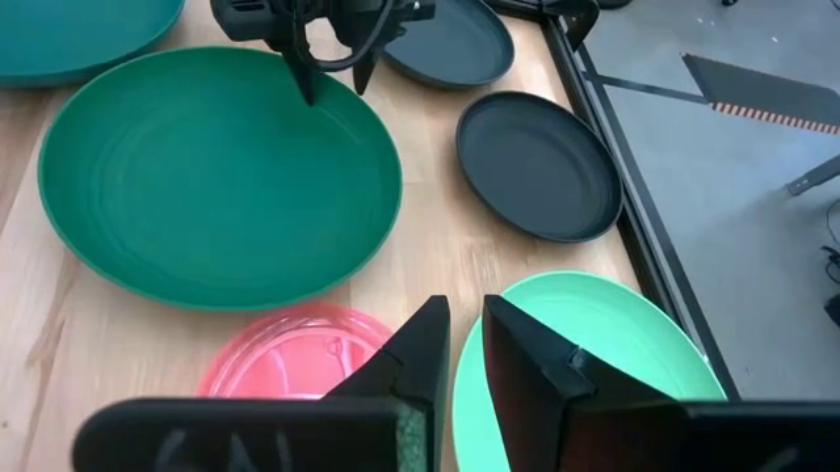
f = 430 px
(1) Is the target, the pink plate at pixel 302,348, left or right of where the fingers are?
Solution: left
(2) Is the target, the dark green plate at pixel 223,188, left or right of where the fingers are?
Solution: left
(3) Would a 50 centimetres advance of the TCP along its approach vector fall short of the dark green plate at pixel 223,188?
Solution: No.
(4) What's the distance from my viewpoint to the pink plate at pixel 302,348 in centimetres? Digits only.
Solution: 30.3
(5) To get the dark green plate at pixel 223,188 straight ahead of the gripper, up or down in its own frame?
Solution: down
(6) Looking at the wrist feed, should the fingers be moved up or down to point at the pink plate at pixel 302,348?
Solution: down
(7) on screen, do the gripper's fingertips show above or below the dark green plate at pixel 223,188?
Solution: Below.
